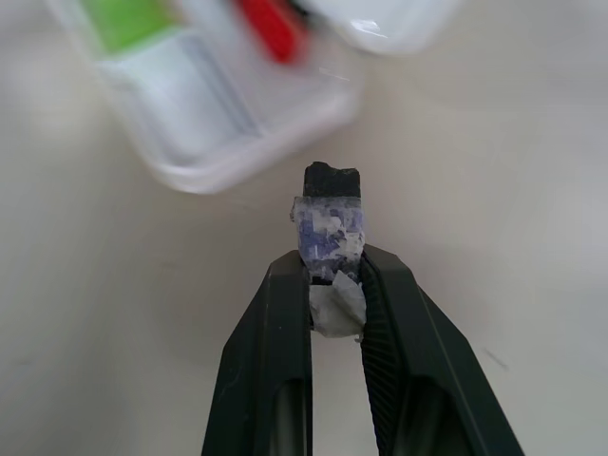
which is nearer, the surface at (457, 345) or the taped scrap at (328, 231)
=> The surface at (457, 345), it seems.
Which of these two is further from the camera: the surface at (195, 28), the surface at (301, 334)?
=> The surface at (195, 28), by depth.
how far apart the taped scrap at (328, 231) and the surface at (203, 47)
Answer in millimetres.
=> I'd say 115 millimetres.
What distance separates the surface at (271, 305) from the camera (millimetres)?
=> I'd estimate 68 millimetres.
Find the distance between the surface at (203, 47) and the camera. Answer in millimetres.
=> Looks like 156 millimetres.
